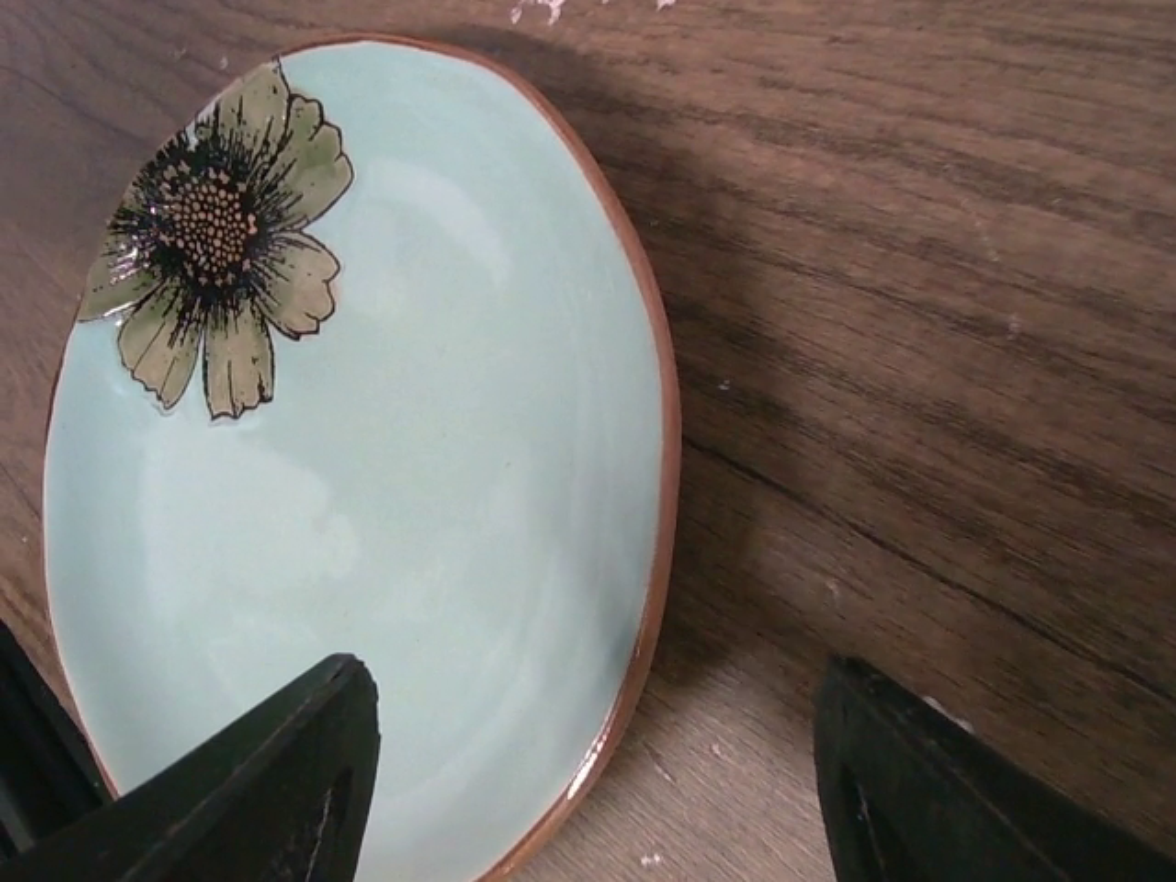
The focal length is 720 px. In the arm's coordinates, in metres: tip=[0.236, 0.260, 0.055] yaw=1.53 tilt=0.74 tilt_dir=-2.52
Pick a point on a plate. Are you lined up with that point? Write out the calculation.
Plate: pixel (364, 418)
Where the gripper would land if lowered vertically: (708, 654)
Error right in the picture ≈ -0.080 m
Error up in the picture ≈ 0.049 m
Picture right, in the arm's axes = (cos(yaw), sin(yaw)) = (cos(1.53), sin(1.53)) = (0.041, 0.999)
Picture up, in the arm's axes = (-sin(yaw), cos(yaw)) = (-0.999, 0.041)
Move = error right × picture right + error up × picture up = -0.080 × (0.041, 0.999) + 0.049 × (-0.999, 0.041) = (-0.052, -0.078) m
New position = tip + move = (0.236, 0.260) + (-0.052, -0.078) = (0.184, 0.182) m
Distance to move = √((-0.052)² + (-0.078)²) = 0.094 m
Lined up (within 0.02 m)? 0.094 ≥ 0.02, so no
